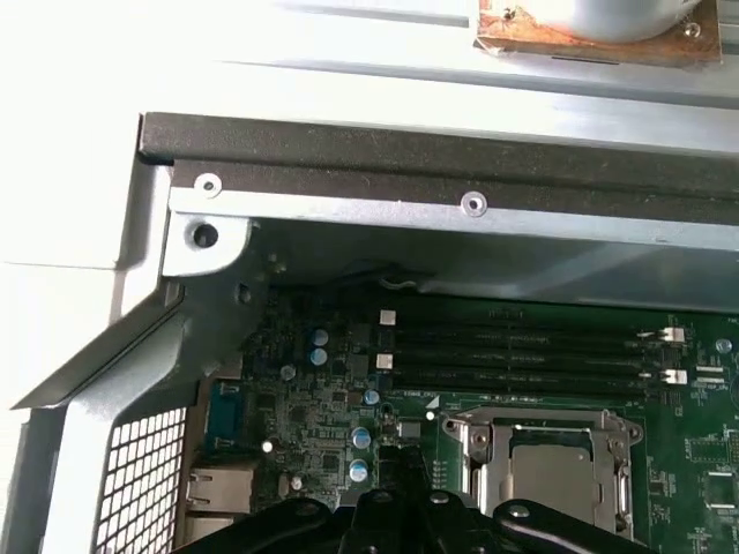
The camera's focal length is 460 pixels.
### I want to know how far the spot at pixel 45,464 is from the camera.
9.1 cm

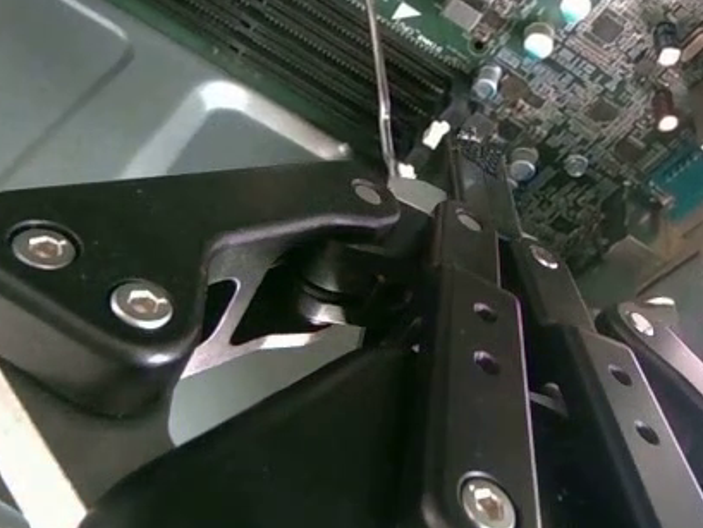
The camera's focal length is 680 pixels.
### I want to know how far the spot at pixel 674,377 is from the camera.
10.7 cm

